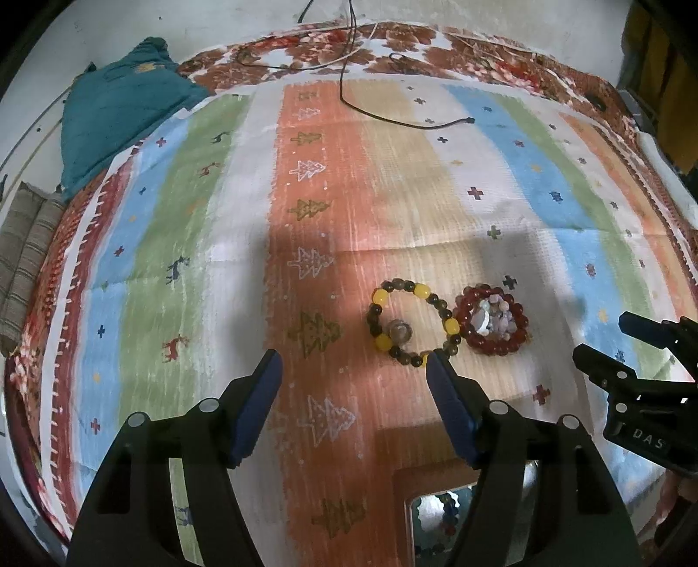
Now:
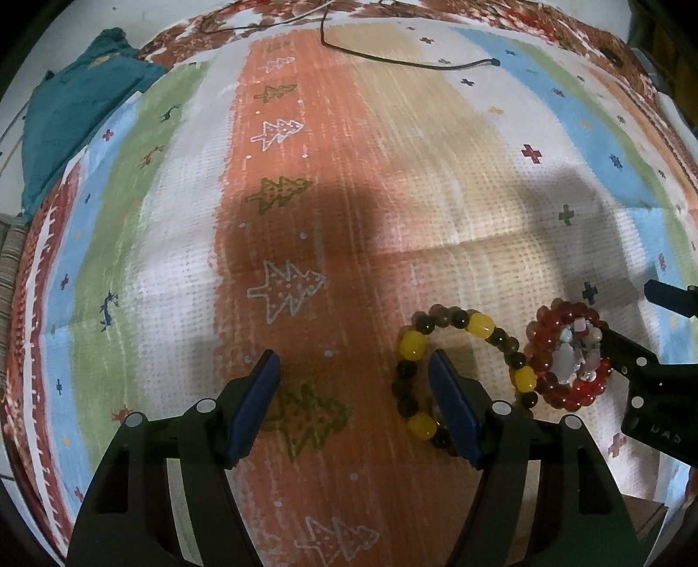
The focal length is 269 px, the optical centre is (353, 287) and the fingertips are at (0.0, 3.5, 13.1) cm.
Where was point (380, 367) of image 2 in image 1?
[361, 307]
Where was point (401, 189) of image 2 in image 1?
[382, 213]
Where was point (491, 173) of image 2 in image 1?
[441, 205]
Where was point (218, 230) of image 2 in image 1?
[271, 226]
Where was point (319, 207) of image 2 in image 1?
[333, 220]
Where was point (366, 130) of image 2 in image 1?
[365, 173]
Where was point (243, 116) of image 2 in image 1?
[283, 153]
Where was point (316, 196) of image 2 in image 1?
[332, 213]
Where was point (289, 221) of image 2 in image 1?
[315, 226]
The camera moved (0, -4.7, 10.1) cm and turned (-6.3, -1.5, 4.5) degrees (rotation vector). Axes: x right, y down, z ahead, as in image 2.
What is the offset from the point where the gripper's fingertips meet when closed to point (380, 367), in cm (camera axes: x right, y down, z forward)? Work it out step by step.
Same point in image 1: (361, 307)
Lens distortion: small
With the camera's turn undone = (361, 307) rotated by (6.3, 1.5, -4.5) degrees = (368, 276)
Parallax in y = 276 - 367 = -91 px
Pixels from centre = 276 - 287 = -11 px
Depth = (focal length · move down - pixels from centre · move ahead) / parallax = (269 · (-4.7) - (-11) · 10.1) / (-91) = (-1264.3 - (-111.1)) / (-91) = -1153.2 / (-91) = 12.7 cm
Right of the camera ≈ 1.3 cm
Down from the camera ≈ 3.9 cm
Offset = (right, down, depth) - fingertips = (1.3, 3.9, 12.7) - (0.0, 3.5, 13.1) = (1.3, 0.4, -0.4) cm
Would the fingertips close on that exact spot? yes
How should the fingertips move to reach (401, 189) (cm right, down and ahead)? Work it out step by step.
Same point in image 1: (382, 213)
Lens distortion: too large to triangulate
Depth by eye ≈ 15.3 cm
Right of the camera ≈ 2.9 cm
Down from the camera ≈ -5.9 cm
Offset = (right, down, depth) - fingertips = (2.9, -5.9, 15.3) - (0.0, 3.5, 13.1) = (2.9, -9.4, 2.2) cm
Would the fingertips close on that exact spot? no
